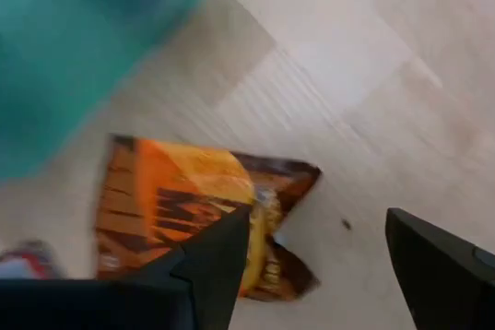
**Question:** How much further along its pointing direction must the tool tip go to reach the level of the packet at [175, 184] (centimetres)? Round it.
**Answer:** 4 cm

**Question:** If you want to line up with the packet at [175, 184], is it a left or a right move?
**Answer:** Left

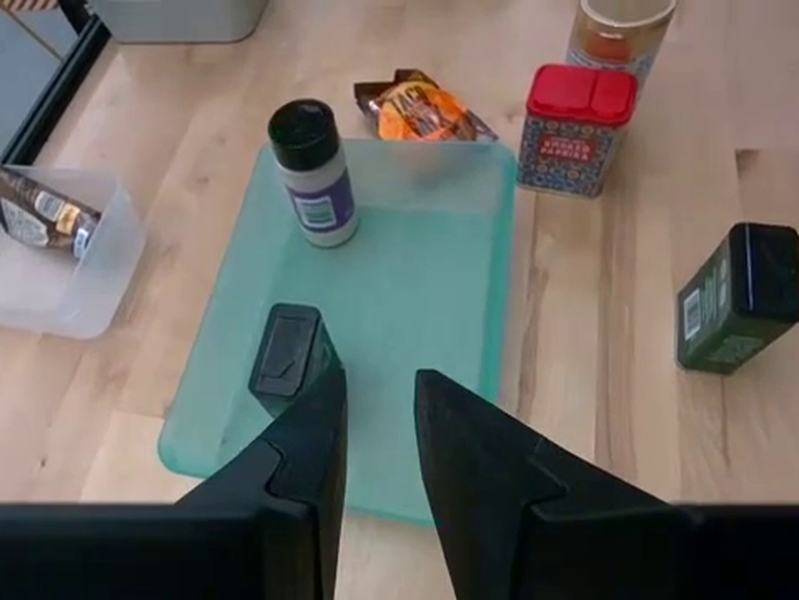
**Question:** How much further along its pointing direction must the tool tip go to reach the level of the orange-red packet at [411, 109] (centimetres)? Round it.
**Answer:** 40 cm

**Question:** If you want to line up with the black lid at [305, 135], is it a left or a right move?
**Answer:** Left

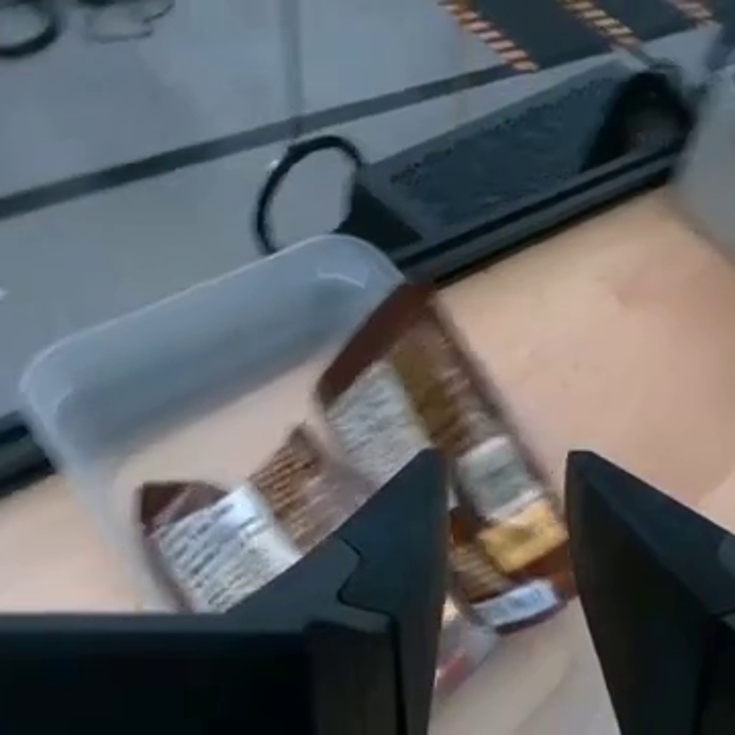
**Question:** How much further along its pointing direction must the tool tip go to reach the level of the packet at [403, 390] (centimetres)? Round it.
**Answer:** 13 cm

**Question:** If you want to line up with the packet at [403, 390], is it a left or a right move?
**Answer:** Left

